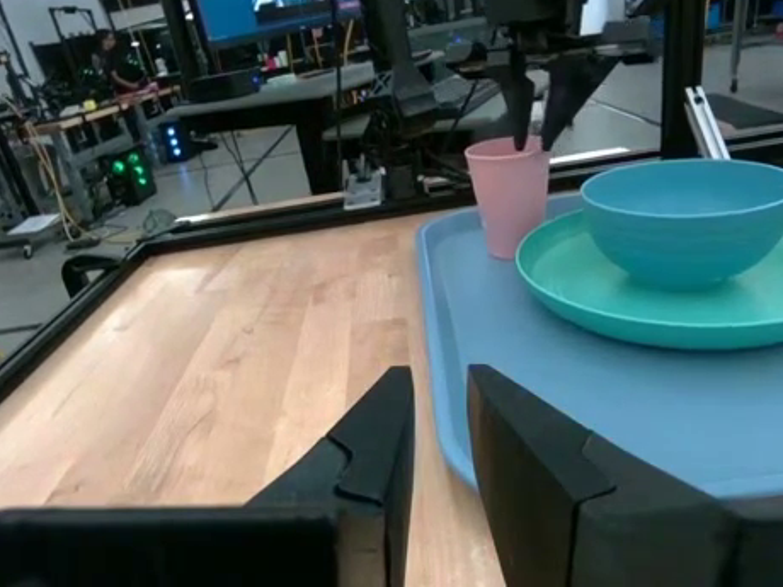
Question: Quick one: the cup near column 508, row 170 relative to the gripper fingertips, in cm, axes x right, y down, z forward?
Answer: (10.6, -12.7, 40.1)

